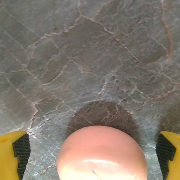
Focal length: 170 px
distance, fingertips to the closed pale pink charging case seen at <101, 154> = 0.5 in
